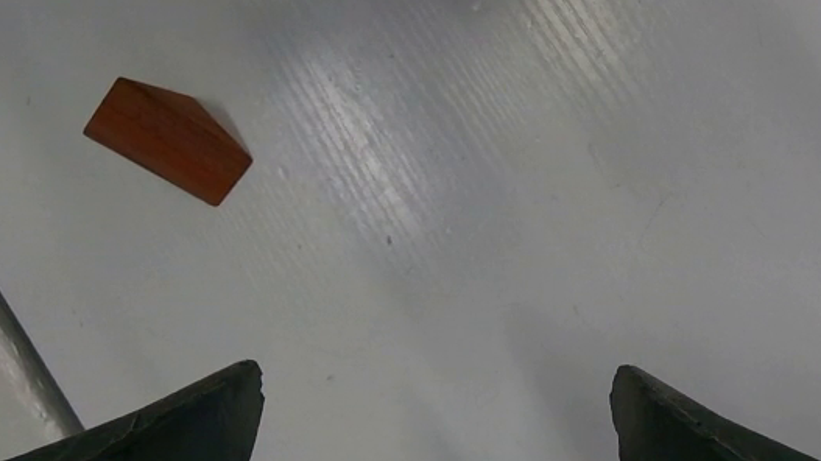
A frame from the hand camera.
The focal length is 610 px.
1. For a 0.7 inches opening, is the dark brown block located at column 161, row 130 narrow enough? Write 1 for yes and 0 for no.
0
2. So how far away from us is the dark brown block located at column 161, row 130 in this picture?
From the viewpoint of this photo, the dark brown block located at column 161, row 130 is 9.7 inches away.
